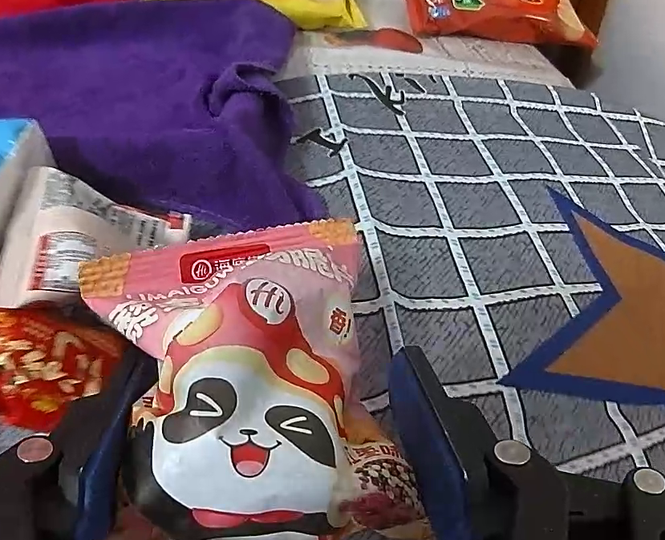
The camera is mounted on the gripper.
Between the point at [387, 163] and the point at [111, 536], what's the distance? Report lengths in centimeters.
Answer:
approx. 21.2cm
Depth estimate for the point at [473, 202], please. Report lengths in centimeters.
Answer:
approx. 23.6cm
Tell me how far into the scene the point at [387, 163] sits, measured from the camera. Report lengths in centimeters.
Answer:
approx. 24.7cm
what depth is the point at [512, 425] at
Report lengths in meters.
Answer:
approx. 0.156m
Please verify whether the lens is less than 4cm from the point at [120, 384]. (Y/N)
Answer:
N
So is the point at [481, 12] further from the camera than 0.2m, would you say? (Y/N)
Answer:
Y
